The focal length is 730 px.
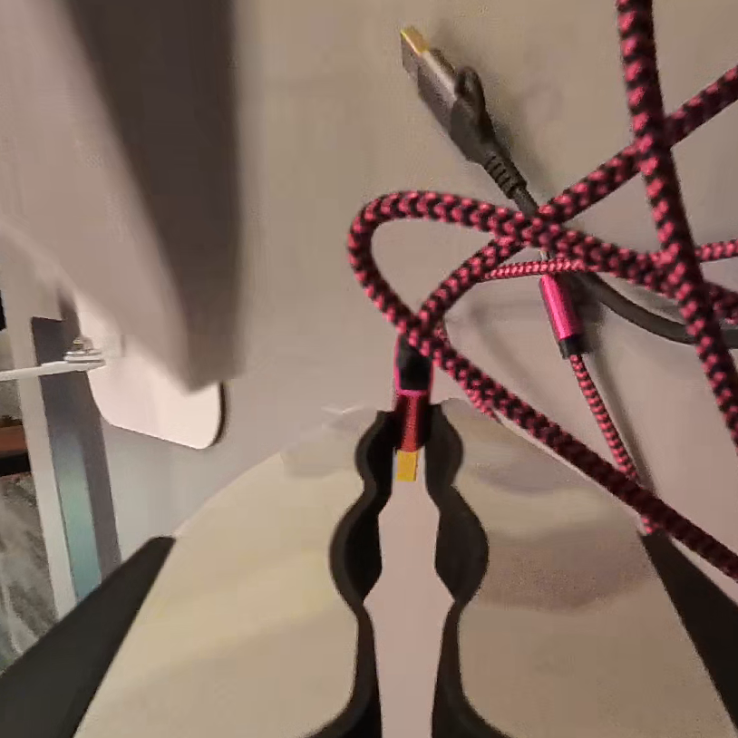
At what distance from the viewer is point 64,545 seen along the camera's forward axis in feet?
1.982

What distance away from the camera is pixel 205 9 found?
0.108ft

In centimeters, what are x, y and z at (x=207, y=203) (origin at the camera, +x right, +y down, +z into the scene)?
(-0.8, -0.8, 3.9)

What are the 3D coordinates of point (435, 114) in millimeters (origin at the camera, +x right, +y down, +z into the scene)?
(20, -71, 221)

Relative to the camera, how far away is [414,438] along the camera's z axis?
0.125 metres

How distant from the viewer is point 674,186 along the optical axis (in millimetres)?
85

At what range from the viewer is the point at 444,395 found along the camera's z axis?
0.789 ft

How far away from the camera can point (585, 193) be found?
0.327 ft

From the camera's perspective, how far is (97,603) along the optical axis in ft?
0.272

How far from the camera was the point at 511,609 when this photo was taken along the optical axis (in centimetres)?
7.9

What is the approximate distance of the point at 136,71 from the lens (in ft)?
0.108
